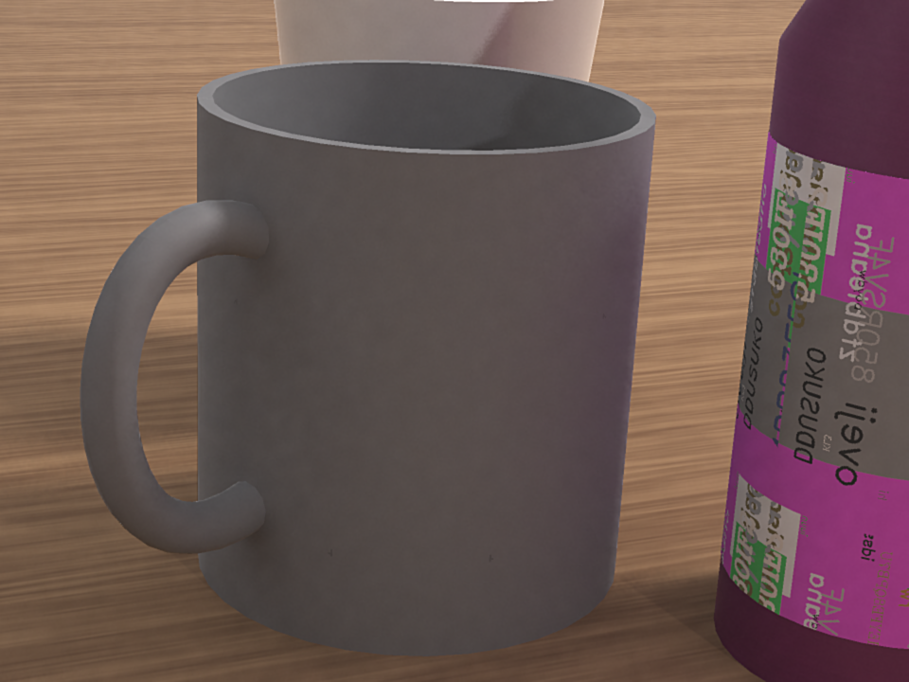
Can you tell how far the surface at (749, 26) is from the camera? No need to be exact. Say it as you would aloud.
One hundred twelve centimetres
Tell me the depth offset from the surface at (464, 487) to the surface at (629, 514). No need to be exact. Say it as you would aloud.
Eight centimetres
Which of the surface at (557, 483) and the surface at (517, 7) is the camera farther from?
The surface at (517, 7)
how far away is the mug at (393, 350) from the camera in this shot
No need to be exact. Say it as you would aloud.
Thirty centimetres
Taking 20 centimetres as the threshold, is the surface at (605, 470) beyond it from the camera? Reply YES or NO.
YES
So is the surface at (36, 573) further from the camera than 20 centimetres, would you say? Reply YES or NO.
YES
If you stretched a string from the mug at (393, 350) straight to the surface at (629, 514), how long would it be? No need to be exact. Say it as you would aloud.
Eleven centimetres
